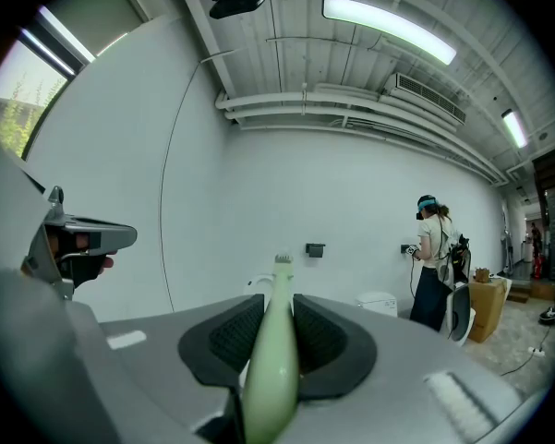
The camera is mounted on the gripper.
**What is the distance between the camera and the spot at [400, 285] in inches? Tell me briefly.**
About 46.4 inches from the camera.

**Depth reading at the spot at [186, 119] in inches? Tell me briefly.**
It's roughly 35.9 inches from the lens.

**Between the spot at [198, 214] and the spot at [179, 210], what's closest to the camera? Tell me briefly.**
The spot at [179, 210] is in front.

**For this image, determine the depth of the spot at [343, 258]. Give it in inches. Tell me briefly.**
Roughly 51.5 inches.

